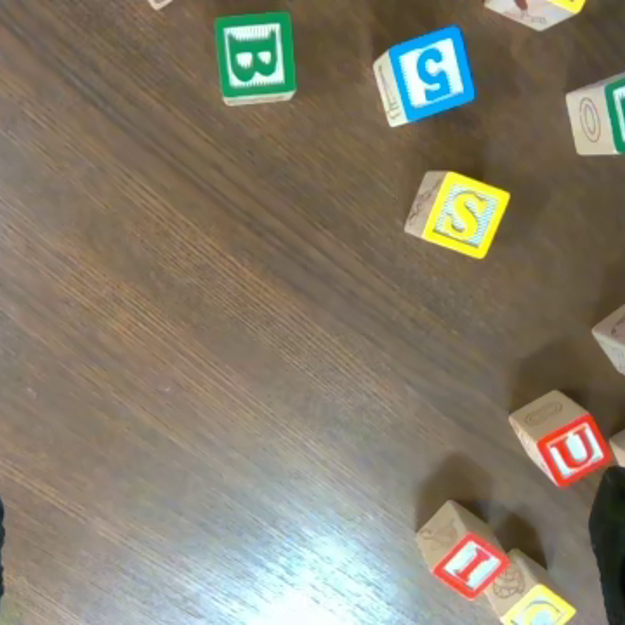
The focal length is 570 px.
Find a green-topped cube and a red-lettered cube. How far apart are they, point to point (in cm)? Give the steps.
Green-topped cube: at (254, 35), depth ≈ 22.0 cm
Red-lettered cube: at (554, 426), depth ≈ 27.2 cm
Gap in the image plane ≈ 21.7 cm
Depth gap = 27.2 − 22.0 = 5.2 cm
Distance = √(gap in the image plane² + depth gap²) = √(21.7² + 5.2²) = 22.3 cm
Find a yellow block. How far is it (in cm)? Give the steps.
Location: (471, 205)
Edges: (454, 248), (478, 181)
Size in pixels = √((478 − 454)² + (248 − 181)²) = 71 px
Physical size ≈ 3.0 cm
Distance from the camera = focal length × physical size ÷ size in pixels = 570 × 3.0 ÷ 71 = 24.1 cm
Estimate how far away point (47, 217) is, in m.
0.26
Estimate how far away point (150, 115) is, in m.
0.25
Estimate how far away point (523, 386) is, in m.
0.29
